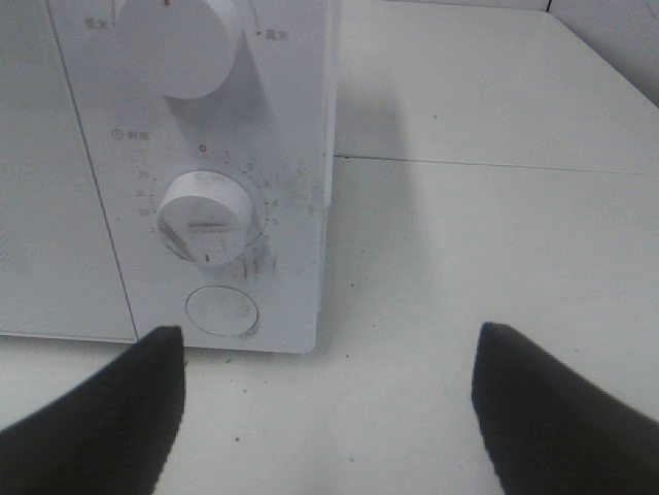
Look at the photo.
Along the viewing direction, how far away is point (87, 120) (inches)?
Approximately 7.5 inches
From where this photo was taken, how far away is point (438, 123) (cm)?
Approximately 56.0 centimetres
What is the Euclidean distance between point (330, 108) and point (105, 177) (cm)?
Approximately 9.3 centimetres
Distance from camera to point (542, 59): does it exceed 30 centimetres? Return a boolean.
True
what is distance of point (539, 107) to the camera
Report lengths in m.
Approximately 0.612 metres
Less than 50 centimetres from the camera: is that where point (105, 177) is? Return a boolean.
True
